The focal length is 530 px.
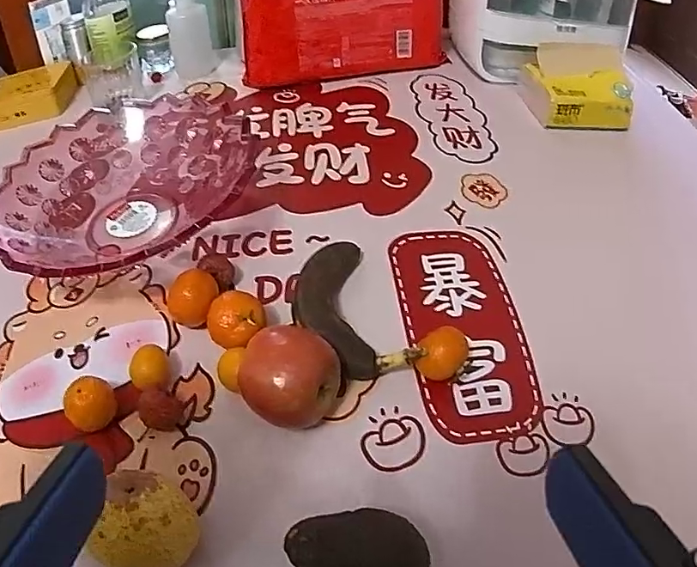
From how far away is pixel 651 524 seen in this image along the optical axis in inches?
3.01

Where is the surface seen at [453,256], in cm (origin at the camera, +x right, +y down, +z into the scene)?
(9.4, -2.4, 46.4)

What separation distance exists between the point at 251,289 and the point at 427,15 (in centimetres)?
47.6

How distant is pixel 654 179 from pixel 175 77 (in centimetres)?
67.4

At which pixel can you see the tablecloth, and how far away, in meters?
(625, 304), 0.427 meters

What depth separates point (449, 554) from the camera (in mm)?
293

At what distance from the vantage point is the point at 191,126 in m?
0.53

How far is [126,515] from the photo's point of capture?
247 millimetres

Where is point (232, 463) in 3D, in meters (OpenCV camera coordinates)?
(-0.077, 0.121, 0.332)

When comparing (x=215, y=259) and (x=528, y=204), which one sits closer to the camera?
(x=215, y=259)

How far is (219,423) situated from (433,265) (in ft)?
0.74

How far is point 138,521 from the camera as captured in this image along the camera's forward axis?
24.6 centimetres

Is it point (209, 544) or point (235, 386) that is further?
point (235, 386)

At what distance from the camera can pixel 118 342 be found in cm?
39.6

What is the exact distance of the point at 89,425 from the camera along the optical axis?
0.33 m

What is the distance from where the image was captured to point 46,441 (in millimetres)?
332

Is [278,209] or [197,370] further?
[278,209]

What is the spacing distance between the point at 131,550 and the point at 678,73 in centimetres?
342.5

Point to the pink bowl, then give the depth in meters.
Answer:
(118, 184), 0.526 meters
